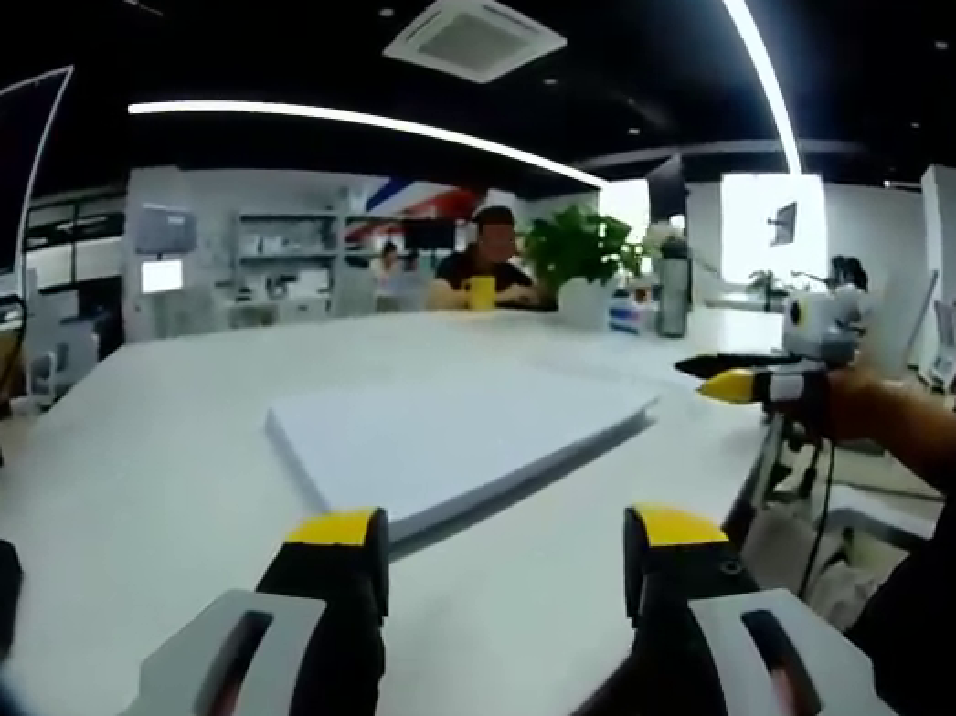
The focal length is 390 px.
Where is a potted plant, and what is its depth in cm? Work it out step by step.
Pixel: (578, 251)
Edges: (545, 288), (627, 240)
Apparent size = √((627 - 545)² + (288 - 240)²) = 95 px
Actual size ≈ 24.0 cm
Distance from the camera = focal length · actual size / apparent size = 390 · 24.0 / 95 = 98.5 cm
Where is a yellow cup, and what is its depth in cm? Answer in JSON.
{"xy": [483, 293], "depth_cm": 135.8}
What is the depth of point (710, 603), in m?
0.06
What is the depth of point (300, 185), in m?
4.55
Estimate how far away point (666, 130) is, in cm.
405.2
